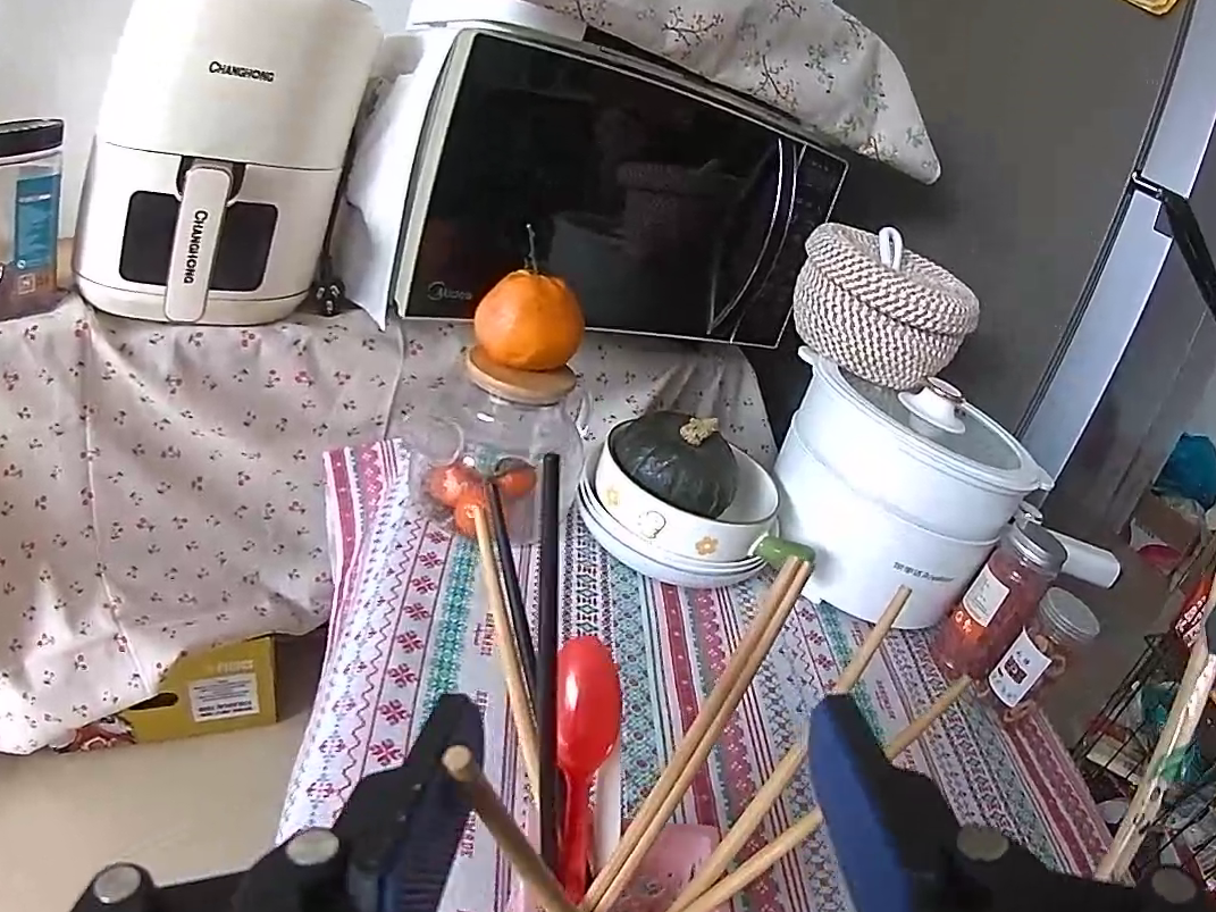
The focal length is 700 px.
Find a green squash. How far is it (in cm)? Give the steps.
Pixel: (677, 456)
Endpoints: (611, 447), (737, 473)
Span in pixels = sqrt((737 - 611)^2 + (473 - 447)^2) = 129 px
Physical span: about 10.0 cm
Depth = focal length * physical span / span in pixels = 700 * 10.0 / 129 = 54.3 cm
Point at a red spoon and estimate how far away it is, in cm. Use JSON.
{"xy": [589, 708], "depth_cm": 21.3}
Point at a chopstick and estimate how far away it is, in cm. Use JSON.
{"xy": [456, 759], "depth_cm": 9.7}
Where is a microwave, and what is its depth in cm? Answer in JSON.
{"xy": [506, 149], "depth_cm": 47.9}
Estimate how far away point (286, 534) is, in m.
0.621
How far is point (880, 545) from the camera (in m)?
0.547
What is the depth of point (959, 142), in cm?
72.6
